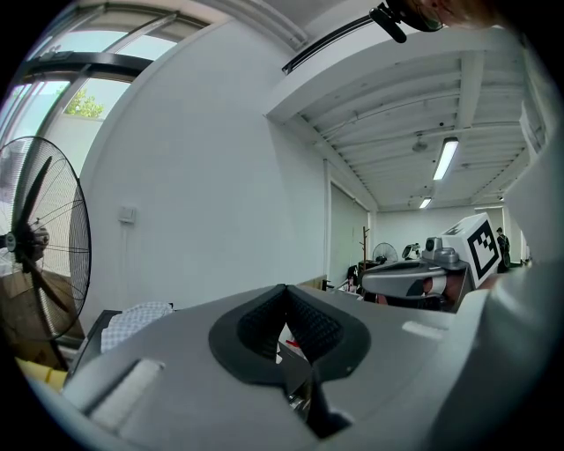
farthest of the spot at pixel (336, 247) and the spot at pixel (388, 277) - the spot at pixel (336, 247)
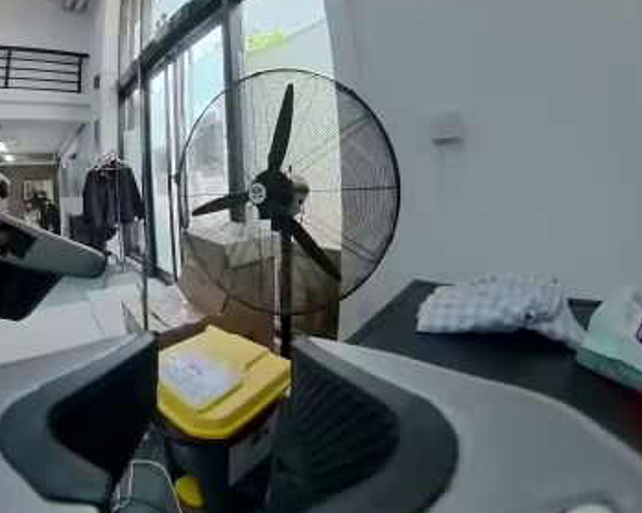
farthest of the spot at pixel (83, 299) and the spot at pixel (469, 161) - the spot at pixel (83, 299)
